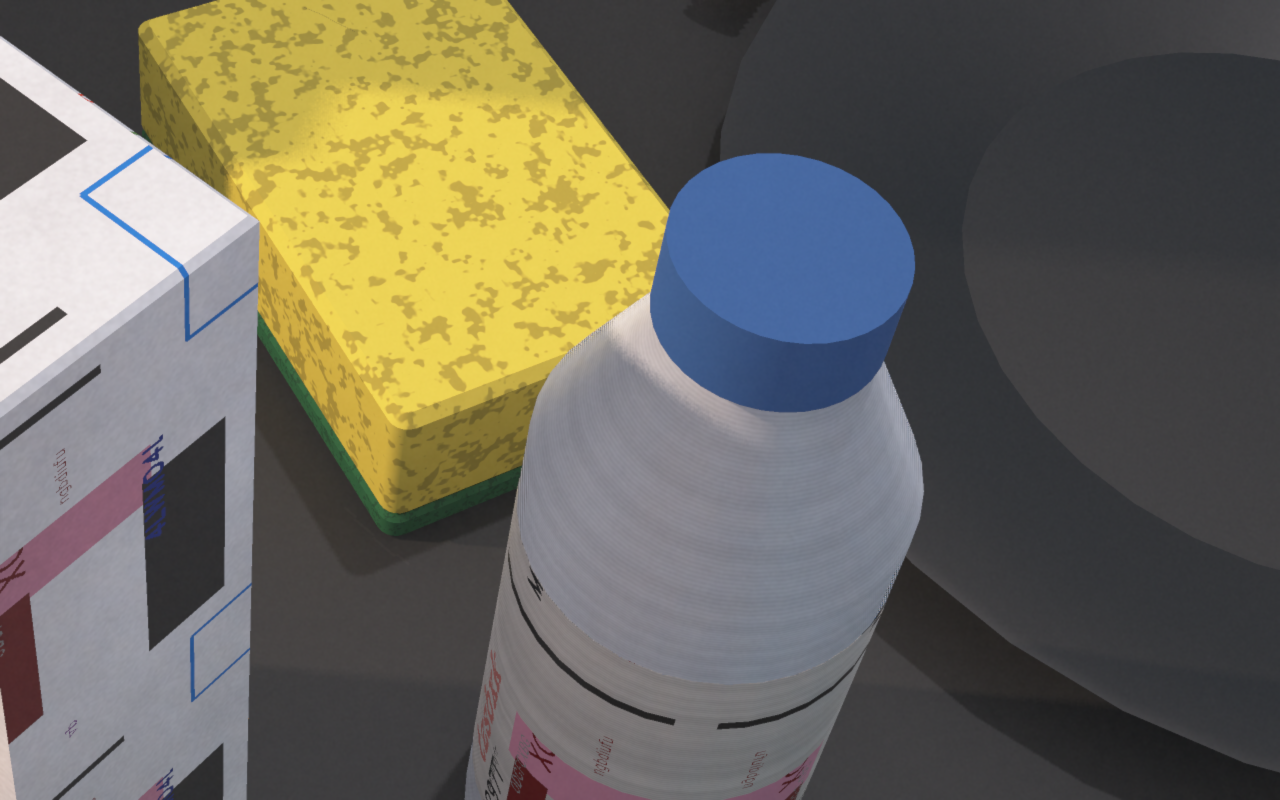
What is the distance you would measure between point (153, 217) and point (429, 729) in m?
0.181

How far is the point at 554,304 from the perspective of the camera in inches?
15.54

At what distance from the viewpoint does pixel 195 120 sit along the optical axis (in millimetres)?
411

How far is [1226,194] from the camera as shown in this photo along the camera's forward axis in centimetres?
48.1

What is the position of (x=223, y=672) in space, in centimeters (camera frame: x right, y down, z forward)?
(-5.1, 3.3, 27.5)

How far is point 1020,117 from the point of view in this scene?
486mm

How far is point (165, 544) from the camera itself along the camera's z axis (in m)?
0.240

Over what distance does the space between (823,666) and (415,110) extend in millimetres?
162

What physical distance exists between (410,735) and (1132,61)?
234 mm

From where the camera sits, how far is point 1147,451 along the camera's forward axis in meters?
0.434

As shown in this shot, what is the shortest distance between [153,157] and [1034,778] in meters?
0.225

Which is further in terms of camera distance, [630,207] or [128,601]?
[630,207]

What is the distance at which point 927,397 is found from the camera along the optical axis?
1.395 ft

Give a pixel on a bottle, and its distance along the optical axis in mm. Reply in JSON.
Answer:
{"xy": [709, 506], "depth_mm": 277}

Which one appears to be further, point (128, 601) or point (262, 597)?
point (262, 597)

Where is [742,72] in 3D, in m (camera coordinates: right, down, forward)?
(0.021, -0.067, 0.463)

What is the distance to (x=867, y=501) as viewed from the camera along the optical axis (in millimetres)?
285

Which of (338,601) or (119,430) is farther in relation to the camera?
(338,601)
